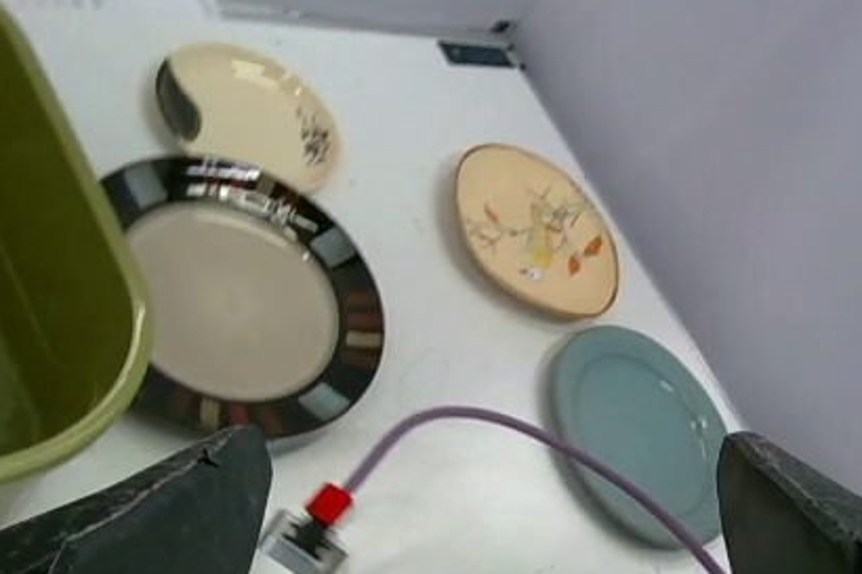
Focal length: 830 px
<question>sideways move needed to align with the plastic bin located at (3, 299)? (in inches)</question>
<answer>11.0 in to the left</answer>
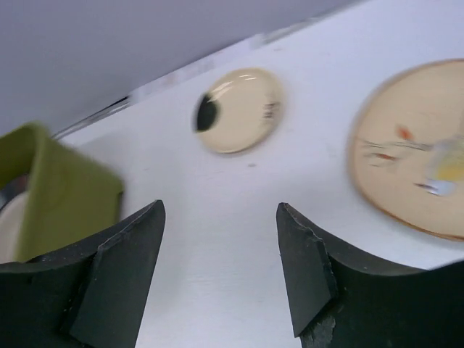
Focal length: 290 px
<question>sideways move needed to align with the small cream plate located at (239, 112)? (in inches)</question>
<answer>0.6 in to the right</answer>
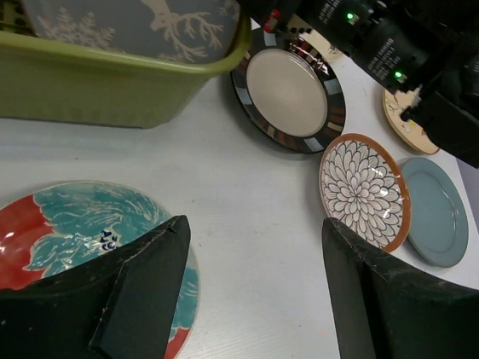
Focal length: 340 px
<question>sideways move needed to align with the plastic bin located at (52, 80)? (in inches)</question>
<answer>6.9 in to the left</answer>
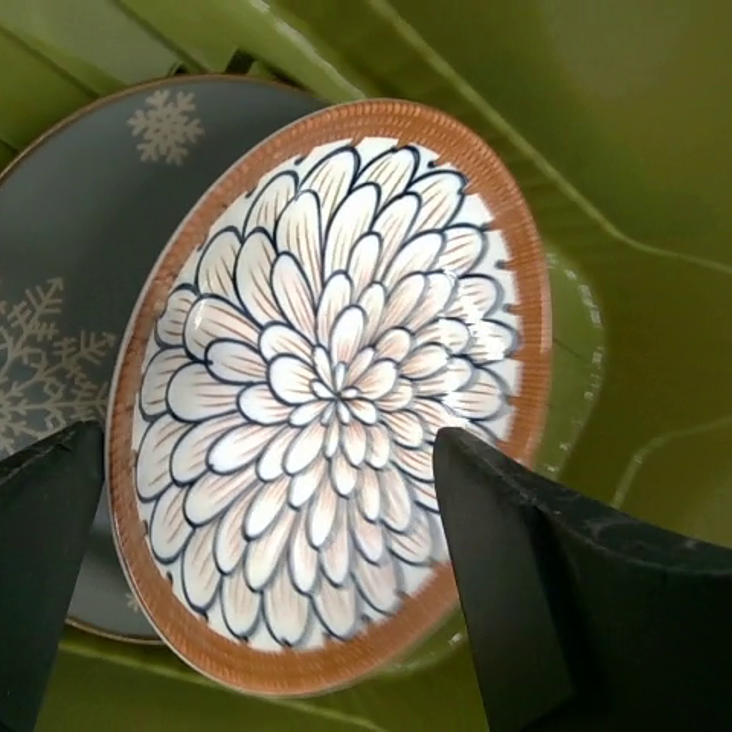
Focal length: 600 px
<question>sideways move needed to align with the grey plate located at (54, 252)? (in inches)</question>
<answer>2.6 in to the left</answer>
